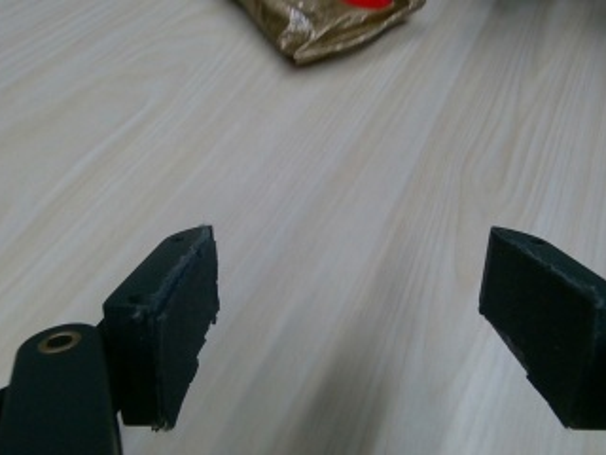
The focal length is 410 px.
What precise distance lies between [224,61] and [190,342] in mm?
175

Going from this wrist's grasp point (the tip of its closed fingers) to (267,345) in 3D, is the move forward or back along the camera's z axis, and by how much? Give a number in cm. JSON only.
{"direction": "forward", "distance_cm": 2.5}

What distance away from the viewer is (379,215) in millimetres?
170

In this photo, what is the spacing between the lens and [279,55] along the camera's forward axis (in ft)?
0.728

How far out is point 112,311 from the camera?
0.066m

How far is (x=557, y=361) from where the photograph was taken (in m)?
0.074

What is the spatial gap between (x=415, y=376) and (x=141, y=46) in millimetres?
206

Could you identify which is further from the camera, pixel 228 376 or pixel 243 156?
pixel 243 156

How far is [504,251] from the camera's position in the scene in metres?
0.089

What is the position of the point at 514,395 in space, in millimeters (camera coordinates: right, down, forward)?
(71, 56, 135)

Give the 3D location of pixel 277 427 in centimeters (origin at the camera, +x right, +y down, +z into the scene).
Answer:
(-0.8, 6.1, 12.5)

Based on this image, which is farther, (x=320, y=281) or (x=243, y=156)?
(x=243, y=156)

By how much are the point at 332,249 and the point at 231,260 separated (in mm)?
38

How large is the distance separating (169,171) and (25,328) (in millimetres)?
77

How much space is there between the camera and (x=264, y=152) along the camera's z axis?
0.184 m

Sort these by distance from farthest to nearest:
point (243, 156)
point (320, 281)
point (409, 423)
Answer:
point (243, 156), point (320, 281), point (409, 423)

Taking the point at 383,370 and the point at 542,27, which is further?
the point at 542,27

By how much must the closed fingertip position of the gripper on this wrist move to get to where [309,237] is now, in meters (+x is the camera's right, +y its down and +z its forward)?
(-0.010, -0.003, 0.049)

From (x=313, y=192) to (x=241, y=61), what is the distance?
0.092 metres

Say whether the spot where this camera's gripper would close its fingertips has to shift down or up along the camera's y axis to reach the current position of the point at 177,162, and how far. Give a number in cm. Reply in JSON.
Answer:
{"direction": "up", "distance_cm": 3.6}

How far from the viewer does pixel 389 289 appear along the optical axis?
0.500 feet

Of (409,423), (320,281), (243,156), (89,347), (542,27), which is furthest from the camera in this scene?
(542,27)

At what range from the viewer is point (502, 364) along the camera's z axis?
0.140 metres

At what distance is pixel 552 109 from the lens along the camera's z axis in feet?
0.709

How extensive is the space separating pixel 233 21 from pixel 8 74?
0.117 meters

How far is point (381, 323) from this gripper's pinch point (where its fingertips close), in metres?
0.044

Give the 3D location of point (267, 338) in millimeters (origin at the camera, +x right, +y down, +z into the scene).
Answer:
(-12, 38, 139)
